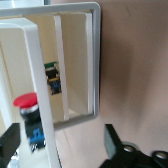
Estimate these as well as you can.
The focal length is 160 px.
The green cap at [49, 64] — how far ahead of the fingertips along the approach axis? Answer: 8.4 in
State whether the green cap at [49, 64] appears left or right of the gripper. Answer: left
